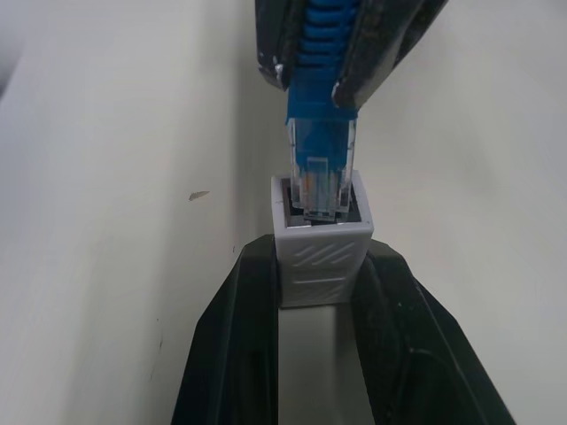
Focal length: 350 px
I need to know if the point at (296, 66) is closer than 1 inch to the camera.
No
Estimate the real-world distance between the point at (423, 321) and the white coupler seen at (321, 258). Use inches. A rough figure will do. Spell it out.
One inch
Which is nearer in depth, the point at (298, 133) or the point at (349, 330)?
The point at (298, 133)
